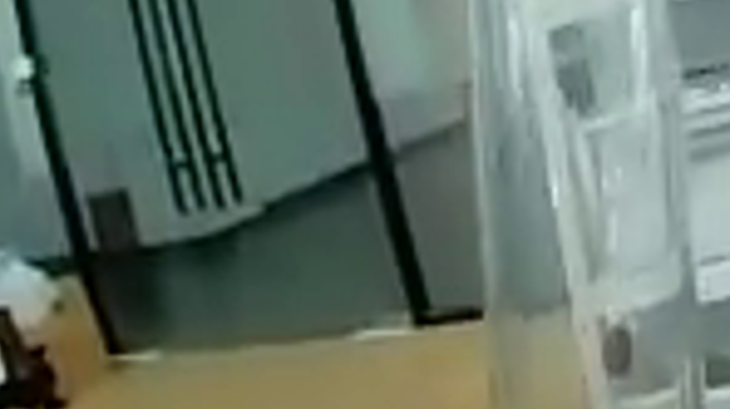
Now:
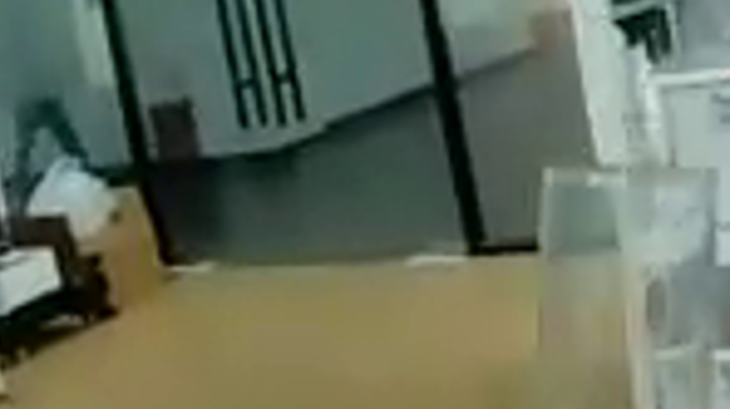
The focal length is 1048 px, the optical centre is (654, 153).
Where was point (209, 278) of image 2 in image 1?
[156, 365]
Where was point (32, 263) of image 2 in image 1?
out of view
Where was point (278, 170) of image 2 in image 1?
[219, 253]
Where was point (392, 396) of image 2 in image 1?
out of view
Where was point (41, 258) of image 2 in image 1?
out of view
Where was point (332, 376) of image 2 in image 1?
out of view
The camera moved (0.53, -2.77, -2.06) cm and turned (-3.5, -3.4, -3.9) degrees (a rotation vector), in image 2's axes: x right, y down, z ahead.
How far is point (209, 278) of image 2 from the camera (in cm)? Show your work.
Match in image 1: (156, 365)
Lens distortion: too large to triangulate
Depth by eye ≈ 384.6 cm
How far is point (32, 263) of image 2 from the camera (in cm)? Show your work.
Match in image 1: out of view, so can't triangulate
Depth by eye ≈ 320.1 cm
